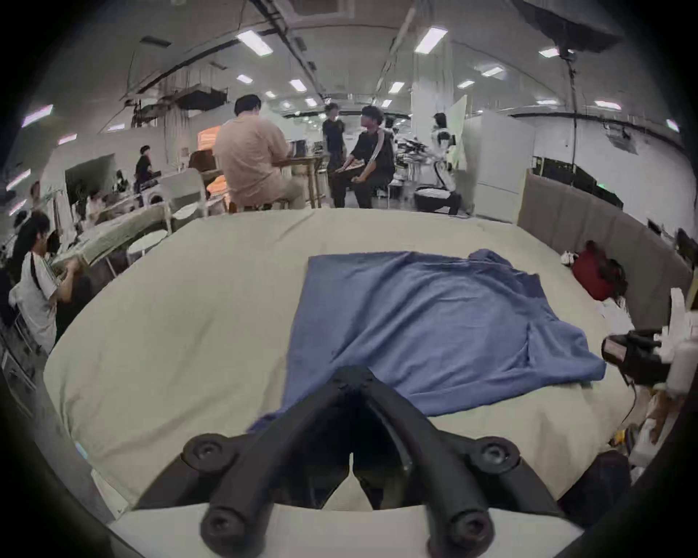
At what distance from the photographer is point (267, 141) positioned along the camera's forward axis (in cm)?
110.9

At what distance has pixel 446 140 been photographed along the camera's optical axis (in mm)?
2198

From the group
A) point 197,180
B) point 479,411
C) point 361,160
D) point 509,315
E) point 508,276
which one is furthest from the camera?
point 361,160

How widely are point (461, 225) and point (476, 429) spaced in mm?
887

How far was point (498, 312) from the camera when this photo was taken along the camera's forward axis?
36.3 cm

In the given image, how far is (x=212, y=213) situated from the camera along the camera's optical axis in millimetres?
1409

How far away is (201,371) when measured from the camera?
24.1 cm

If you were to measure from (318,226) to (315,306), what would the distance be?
46.2 centimetres

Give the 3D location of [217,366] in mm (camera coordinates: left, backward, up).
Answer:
(199, -255, -131)

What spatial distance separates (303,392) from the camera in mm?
234

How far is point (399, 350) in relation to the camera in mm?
292

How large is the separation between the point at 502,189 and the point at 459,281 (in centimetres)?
323.5

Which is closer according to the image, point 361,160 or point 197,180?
point 197,180

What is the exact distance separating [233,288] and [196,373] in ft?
0.742

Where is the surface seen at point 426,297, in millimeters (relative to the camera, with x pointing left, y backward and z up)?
(-155, -395, -36)

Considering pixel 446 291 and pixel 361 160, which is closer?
pixel 446 291

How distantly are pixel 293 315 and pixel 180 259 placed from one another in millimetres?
519

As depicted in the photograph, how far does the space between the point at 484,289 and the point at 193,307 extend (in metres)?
0.660

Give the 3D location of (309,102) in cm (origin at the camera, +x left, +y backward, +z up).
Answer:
(148.2, -569.5, 651.6)

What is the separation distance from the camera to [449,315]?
0.360 m

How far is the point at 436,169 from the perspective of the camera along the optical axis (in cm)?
259.6

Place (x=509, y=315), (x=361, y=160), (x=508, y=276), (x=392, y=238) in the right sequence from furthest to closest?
(x=361, y=160) > (x=392, y=238) > (x=508, y=276) > (x=509, y=315)

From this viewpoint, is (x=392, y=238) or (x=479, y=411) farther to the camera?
(x=392, y=238)
